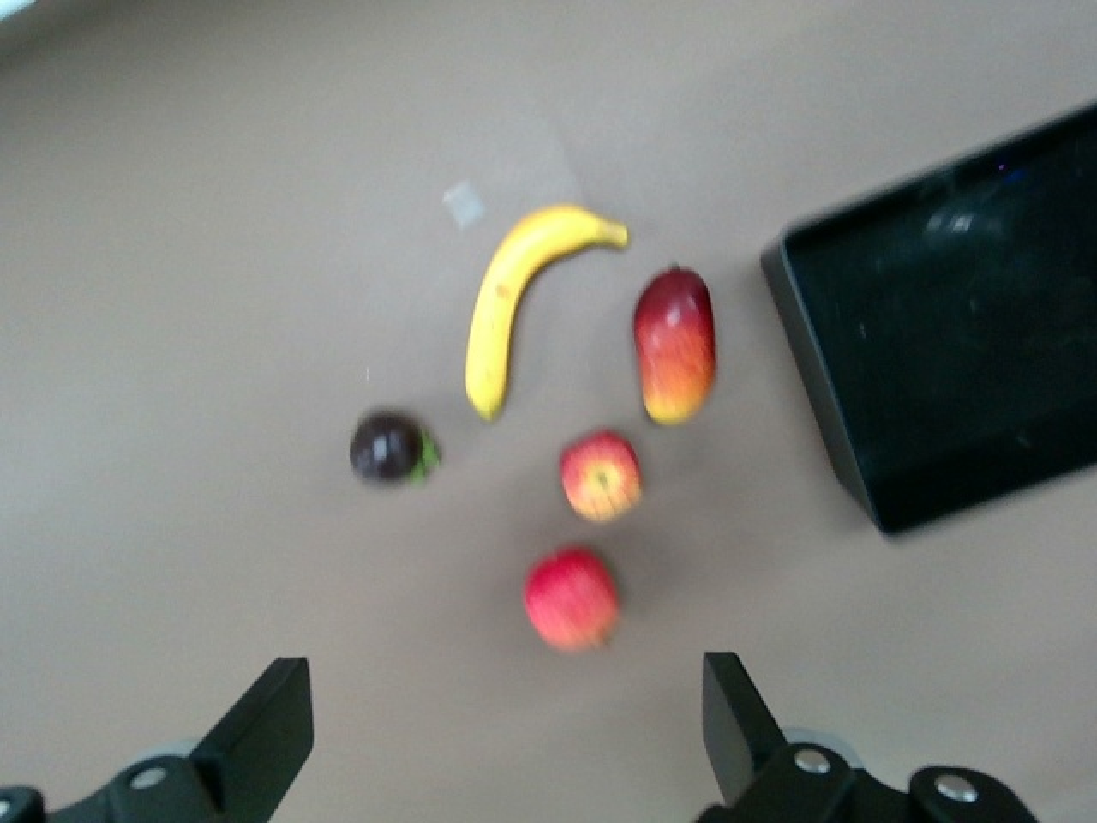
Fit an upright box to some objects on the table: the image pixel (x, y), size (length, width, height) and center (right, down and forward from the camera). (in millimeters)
- yellow banana: [542, 237], [184, 76, 43], [-21, -90, 535] mm
- red apple: [571, 597], [80, 72, 62], [21, 154, 564] mm

